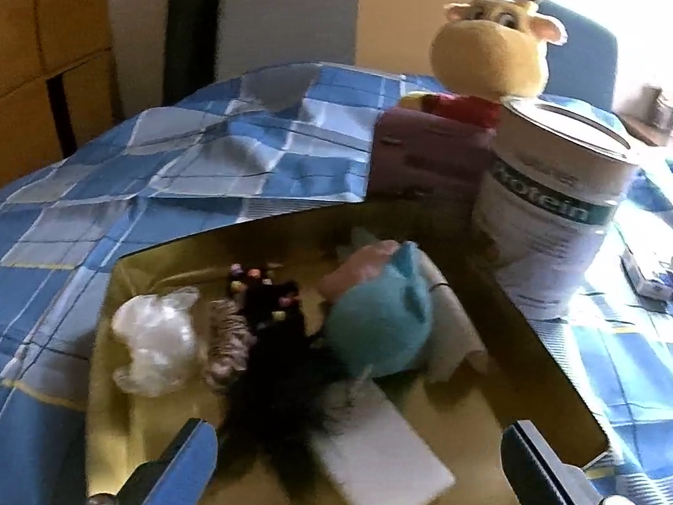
Q1. As seen in the photo, which lies farther from the camera: the blue plush @ <377, 328> or the yellow plush toy @ <488, 53>? Format: JSON
A1. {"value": "yellow plush toy"}

Q2. Looking at the picture, what's the actual width of the blue plush @ <377, 328>? Give it in mm. A rough figure will do. Format: JSON
A2. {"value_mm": 66}

Q3. How far away from the viewer does the blue plaid cloth @ <24, 284> sit? Give it in mm. A rough figure will do. Format: JSON
A3. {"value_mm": 333}

